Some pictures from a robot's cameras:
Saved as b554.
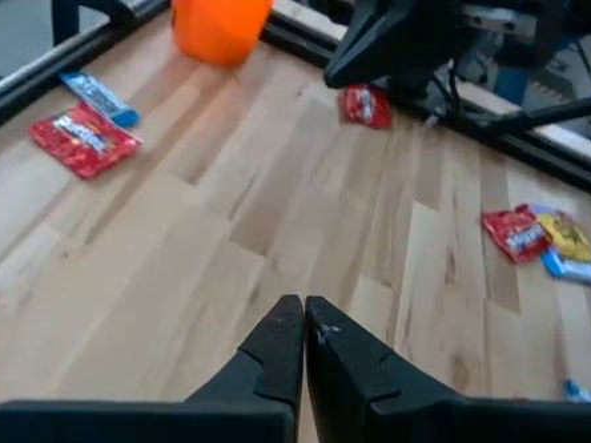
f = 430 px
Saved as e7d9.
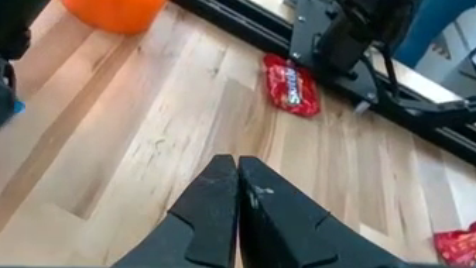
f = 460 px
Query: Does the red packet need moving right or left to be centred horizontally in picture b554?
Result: Right.
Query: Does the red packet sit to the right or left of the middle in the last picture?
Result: Right.
